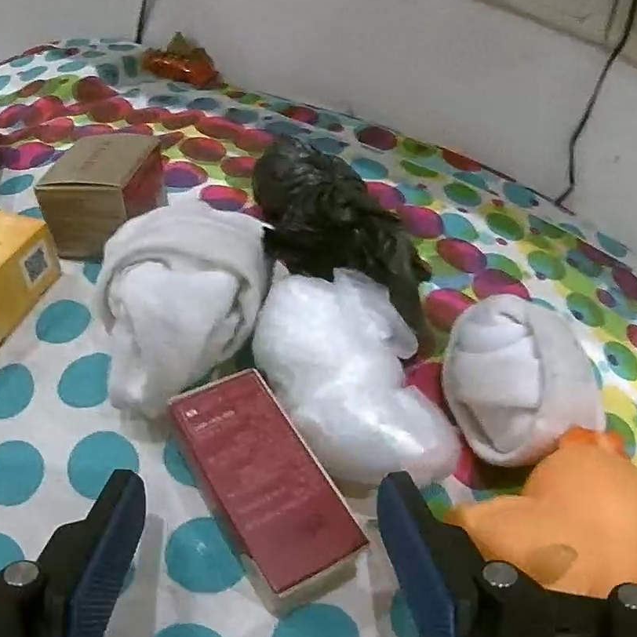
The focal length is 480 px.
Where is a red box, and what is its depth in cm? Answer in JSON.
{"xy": [278, 506], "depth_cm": 11.5}
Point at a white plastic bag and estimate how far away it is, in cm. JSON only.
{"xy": [335, 343], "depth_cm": 13.6}
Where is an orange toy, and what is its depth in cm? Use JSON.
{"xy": [583, 527], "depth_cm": 9.8}
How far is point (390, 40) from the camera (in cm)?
26.8
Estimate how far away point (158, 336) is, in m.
0.135
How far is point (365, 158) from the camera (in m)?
0.282
